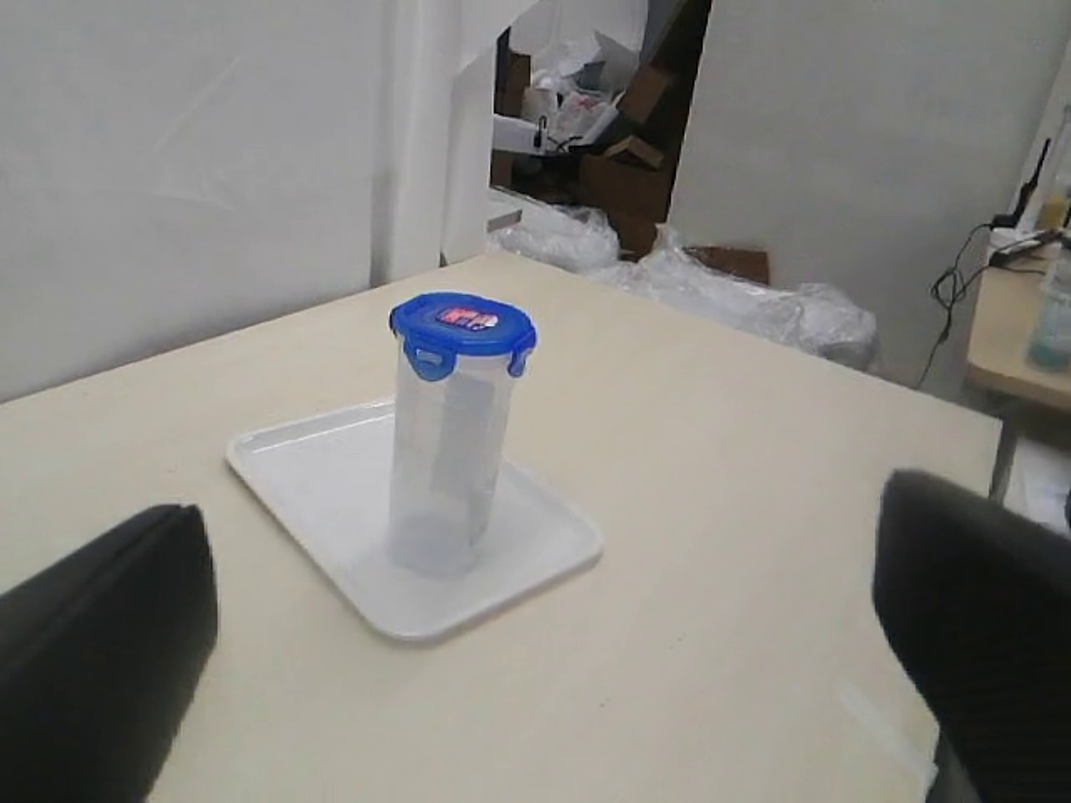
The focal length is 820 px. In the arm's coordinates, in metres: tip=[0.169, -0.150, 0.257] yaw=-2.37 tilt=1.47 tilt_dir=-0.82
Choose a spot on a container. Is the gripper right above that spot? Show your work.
Container: at (466, 347)
Where the gripper would land: below the image
Gap right in the image ≈ -0.012 m
Gap up in the image ≈ 0.340 m
Image right, in the arm's axes = (cos(yaw), sin(yaw)) = (cos(-2.37), sin(-2.37)) = (-0.717, -0.697)
Image up, in the arm's axes = (-sin(yaw), cos(yaw)) = (0.697, -0.717)
Move = gap right * image right + gap up * image up = -0.012 * (-0.717, -0.697) + 0.340 * (0.697, -0.717) = (0.246, -0.235) m
New position = tip + move = (0.169, -0.150) + (0.246, -0.235) = (0.415, -0.385) m
Length of the move = sqrt(0.246^2 + (-0.235)^2) = 0.340 m
Lined up (within 0.02 m)? 0.340 >= 0.02, so no
